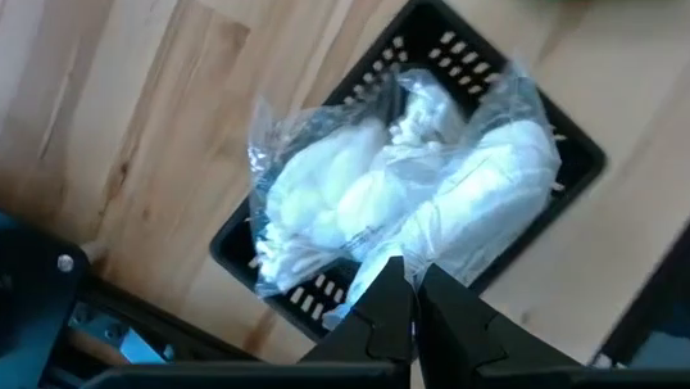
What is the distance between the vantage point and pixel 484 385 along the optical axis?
52 millimetres

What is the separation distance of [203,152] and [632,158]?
253mm

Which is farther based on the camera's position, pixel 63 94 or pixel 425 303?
pixel 63 94

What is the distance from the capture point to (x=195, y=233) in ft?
0.851

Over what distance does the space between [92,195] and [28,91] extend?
0.067m

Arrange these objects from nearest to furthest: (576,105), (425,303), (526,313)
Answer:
(425,303)
(576,105)
(526,313)

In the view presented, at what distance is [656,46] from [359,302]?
0.812ft

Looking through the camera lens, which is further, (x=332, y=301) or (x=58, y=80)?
(x=58, y=80)

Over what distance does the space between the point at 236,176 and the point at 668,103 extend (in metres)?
0.254

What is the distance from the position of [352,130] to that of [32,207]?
0.213m

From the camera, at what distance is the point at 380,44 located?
0.627 ft

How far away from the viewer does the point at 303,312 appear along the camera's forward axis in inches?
7.87

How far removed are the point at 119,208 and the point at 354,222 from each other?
167mm

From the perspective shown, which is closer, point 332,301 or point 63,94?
point 332,301

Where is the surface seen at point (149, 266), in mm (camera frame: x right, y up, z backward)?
(-122, -45, -265)

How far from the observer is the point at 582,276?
0.249 m

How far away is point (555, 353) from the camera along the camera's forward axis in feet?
0.186

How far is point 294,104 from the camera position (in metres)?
0.242

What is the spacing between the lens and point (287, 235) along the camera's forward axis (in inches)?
7.17

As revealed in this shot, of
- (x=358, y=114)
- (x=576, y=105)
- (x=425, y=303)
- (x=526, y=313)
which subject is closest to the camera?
(x=425, y=303)

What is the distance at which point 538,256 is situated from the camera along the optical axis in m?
0.248

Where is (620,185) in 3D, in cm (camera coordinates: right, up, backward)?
(16.4, 0.5, -23.8)

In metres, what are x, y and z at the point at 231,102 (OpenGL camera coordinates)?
(-0.065, 0.053, -0.244)
